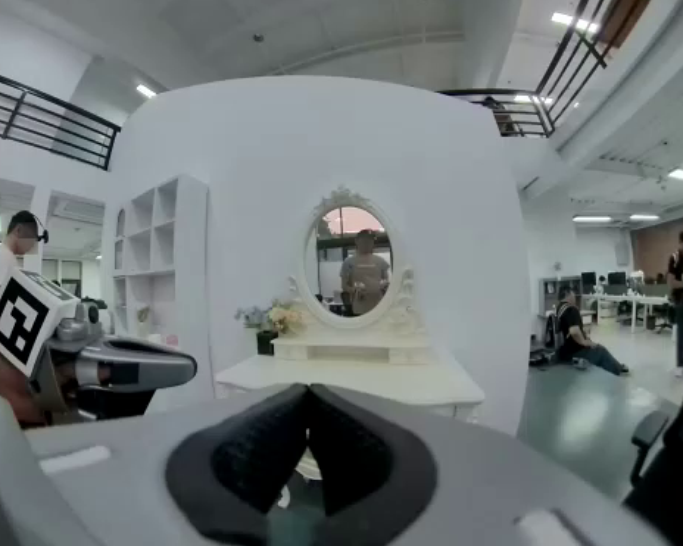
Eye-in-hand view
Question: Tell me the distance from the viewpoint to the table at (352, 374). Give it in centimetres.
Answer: 86.4 centimetres

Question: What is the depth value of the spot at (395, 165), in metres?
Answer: 1.164 metres

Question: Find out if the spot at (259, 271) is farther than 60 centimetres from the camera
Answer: yes

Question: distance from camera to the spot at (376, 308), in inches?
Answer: 43.1 inches

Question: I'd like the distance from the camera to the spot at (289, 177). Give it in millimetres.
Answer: 1295 millimetres

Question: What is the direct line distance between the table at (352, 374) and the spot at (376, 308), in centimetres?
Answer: 35.4 centimetres

